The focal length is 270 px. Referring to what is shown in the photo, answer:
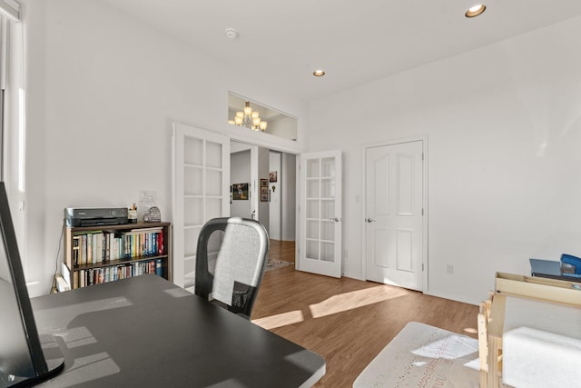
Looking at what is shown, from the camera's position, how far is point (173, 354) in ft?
2.37

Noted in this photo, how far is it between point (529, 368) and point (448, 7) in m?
2.88

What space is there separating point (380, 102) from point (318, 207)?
6.36 feet

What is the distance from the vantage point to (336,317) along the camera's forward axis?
109 inches

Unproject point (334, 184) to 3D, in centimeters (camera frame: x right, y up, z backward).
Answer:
(73, 17, -441)

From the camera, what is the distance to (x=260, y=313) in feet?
9.32

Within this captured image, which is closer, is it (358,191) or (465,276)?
(465,276)

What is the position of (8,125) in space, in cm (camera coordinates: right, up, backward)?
(-217, 52, -205)

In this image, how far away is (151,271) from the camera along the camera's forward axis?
8.18ft

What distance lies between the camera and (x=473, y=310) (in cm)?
299

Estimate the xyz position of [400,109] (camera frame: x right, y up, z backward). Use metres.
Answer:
(1.58, 1.21, -3.82)

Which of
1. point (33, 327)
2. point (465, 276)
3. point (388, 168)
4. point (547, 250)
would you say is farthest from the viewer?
point (388, 168)

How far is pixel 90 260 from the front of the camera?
84.7 inches

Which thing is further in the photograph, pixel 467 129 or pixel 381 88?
pixel 381 88

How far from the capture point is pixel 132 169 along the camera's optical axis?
8.67 feet

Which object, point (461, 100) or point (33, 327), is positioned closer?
point (33, 327)

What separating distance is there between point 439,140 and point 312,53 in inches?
78.0

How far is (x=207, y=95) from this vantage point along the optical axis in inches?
130

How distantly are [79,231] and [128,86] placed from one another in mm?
1452

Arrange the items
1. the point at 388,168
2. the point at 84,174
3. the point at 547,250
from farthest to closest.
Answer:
the point at 388,168 → the point at 547,250 → the point at 84,174

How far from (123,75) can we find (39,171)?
1.14 meters

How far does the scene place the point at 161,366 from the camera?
67 cm

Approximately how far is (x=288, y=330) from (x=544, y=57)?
3.87 meters
